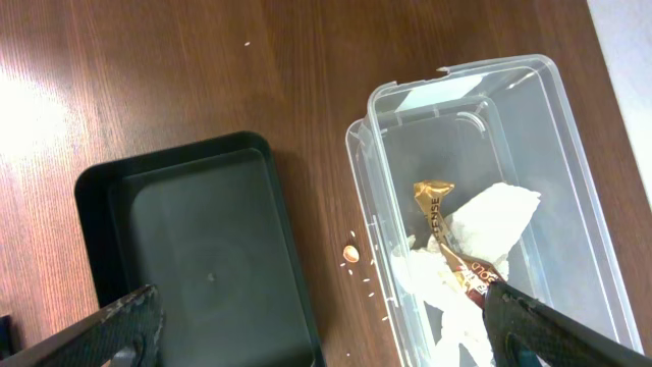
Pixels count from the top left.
Question: how far ahead of the gripper tips is the black tray at [181, 208] along its axis
Answer: About 23.4 centimetres, forward only.

Question: How far should the hand move laterally to line up with the black tray at [181, 208]?
Answer: Approximately 15.5 centimetres left.

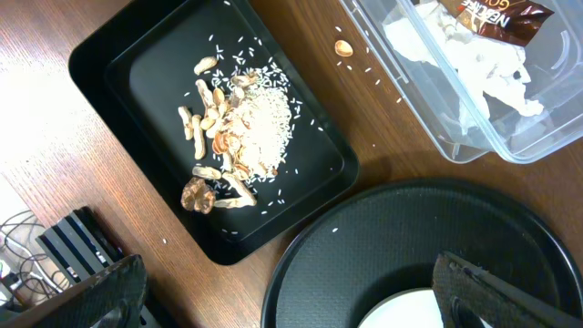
Question: how far ahead of the gripper tips is the black tray at [134, 60] along its axis
Answer: About 27.3 centimetres, forward only.

Question: How far should the hand move laterally to line up with the black tray at [134, 60]?
Answer: Approximately 17.6 centimetres left.

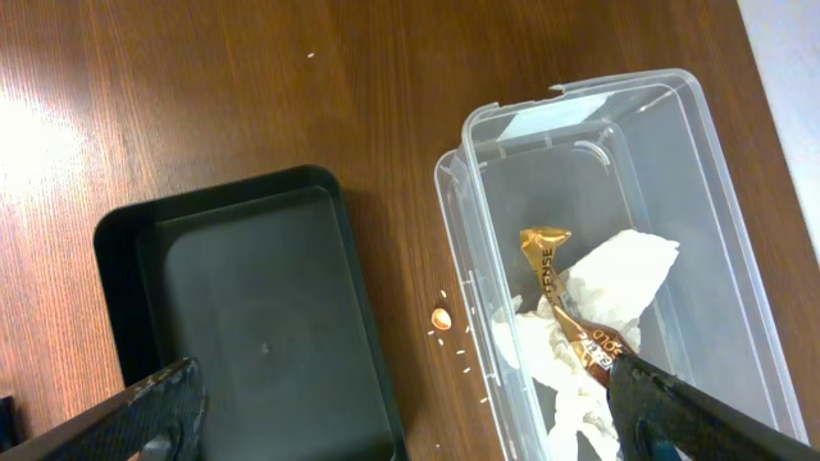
Question: how far ahead of the gripper tips is the black tray at [228, 263] along its axis
Answer: About 23.4 centimetres, forward only.

Question: How far should the hand move laterally to line up with the black tray at [228, 263]?
Answer: Approximately 15.5 centimetres left.

